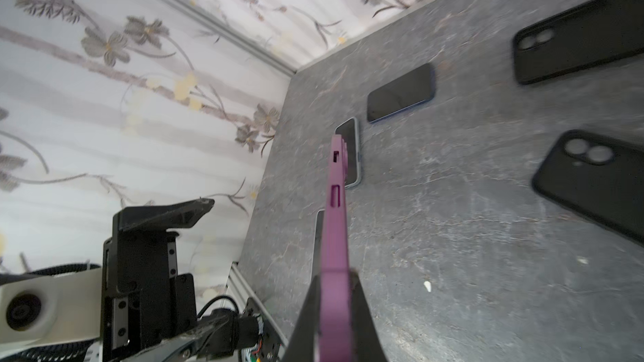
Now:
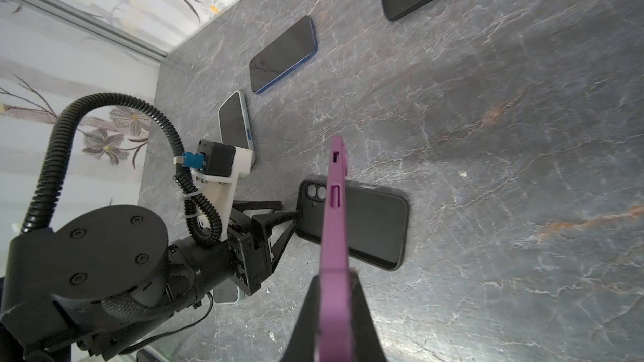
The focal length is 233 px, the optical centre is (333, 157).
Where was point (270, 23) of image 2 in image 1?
[391, 62]
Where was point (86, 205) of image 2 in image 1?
[231, 179]
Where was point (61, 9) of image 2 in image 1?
[239, 39]
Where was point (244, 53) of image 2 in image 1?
[363, 84]
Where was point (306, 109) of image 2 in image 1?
[415, 149]
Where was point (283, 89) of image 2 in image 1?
[395, 124]
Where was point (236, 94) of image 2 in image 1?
[353, 119]
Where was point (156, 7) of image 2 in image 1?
[298, 37]
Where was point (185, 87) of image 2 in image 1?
[308, 102]
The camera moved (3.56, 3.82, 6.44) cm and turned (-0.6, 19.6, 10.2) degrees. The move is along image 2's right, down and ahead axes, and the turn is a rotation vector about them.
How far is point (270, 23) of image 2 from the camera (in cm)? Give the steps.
Same point in image 1: (391, 62)
Lens distortion: small, but non-square pixels can throw off triangulation
Estimated depth ≈ 44.2 cm
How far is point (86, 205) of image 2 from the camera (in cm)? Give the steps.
Same point in image 1: (231, 179)
Lens distortion: small
Without the rotation = (231, 179) rotated by (0.6, -19.6, -10.2) degrees = (122, 212)
Parallax in x = 122 − 86 = 36 px
Pixels from centre = 122 − 333 = -211 px
Depth = (focal length × move right − pixels from centre × move ahead) / parallax = (233 × 3.56 − (-211) × 6.44) / 36 = (829.48 − (-1358.84)) / 36 = 2188.32 / 36 = 60.8 cm
